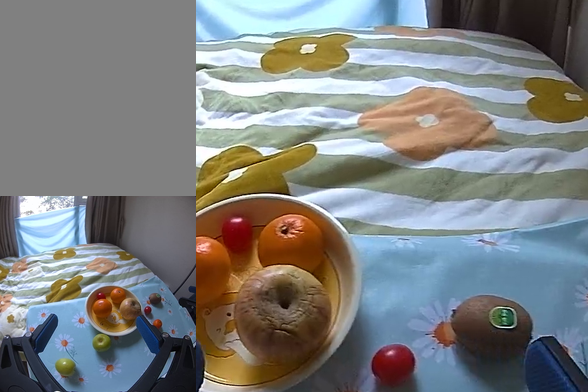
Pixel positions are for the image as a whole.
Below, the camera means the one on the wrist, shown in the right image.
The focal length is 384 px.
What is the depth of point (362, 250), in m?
0.363
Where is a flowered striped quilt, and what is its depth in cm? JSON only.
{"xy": [330, 119], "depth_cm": 81.8}
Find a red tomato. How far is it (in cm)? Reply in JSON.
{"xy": [393, 362], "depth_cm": 26.6}
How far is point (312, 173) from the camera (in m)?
0.676
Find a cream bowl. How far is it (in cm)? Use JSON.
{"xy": [345, 281], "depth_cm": 31.9}
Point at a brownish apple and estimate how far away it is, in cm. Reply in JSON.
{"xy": [284, 312], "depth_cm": 25.1}
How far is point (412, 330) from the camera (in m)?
0.307
